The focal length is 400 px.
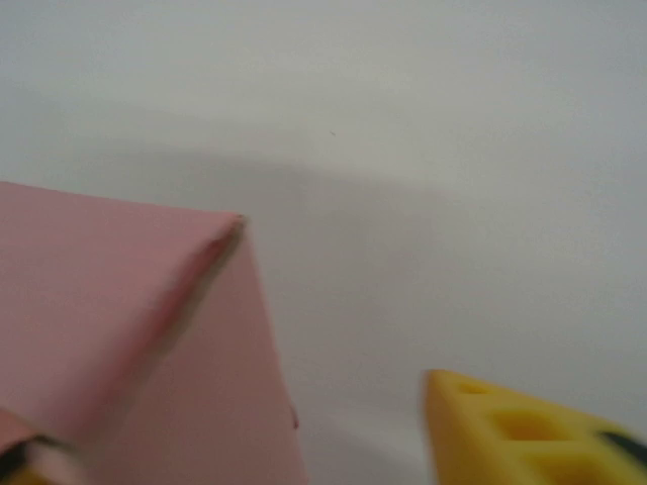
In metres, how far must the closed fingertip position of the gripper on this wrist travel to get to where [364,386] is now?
0.12

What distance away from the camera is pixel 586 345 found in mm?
209

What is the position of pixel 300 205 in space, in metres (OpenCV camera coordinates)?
(-0.017, -0.024, 0.268)

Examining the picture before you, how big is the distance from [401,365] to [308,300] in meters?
0.06

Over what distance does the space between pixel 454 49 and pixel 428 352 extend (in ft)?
0.85

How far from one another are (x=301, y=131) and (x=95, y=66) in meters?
0.22

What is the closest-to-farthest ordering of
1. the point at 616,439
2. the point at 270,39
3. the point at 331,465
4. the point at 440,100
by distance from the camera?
the point at 616,439 → the point at 331,465 → the point at 440,100 → the point at 270,39

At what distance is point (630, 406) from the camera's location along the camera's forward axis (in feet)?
0.64

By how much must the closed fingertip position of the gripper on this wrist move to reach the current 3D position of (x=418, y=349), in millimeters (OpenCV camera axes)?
(50, 23, 122)

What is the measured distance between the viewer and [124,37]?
1.247 ft

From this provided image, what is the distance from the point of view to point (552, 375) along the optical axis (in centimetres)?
20.3

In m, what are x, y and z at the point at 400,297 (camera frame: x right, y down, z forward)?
(0.044, 0.033, 0.231)

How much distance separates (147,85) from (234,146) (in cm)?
11.6

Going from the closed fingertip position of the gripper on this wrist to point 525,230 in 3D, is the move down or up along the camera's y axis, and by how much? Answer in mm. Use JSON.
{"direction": "up", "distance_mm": 42}

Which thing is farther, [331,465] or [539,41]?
[539,41]

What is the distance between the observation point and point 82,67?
1.192 ft

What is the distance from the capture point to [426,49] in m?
0.34

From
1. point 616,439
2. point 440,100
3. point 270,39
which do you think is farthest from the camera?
point 270,39

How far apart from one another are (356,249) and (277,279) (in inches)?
2.07

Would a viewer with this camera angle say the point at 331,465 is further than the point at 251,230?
No

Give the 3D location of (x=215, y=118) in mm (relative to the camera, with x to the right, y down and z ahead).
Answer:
(-88, -99, 316)

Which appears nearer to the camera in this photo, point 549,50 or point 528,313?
point 528,313

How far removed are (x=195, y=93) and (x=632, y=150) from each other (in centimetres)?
33.3

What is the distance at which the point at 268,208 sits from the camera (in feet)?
0.88

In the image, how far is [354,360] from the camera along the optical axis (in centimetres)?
21.5

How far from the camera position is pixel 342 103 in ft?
1.02

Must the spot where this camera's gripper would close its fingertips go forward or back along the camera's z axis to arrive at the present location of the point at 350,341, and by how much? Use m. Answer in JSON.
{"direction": "forward", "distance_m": 0.127}
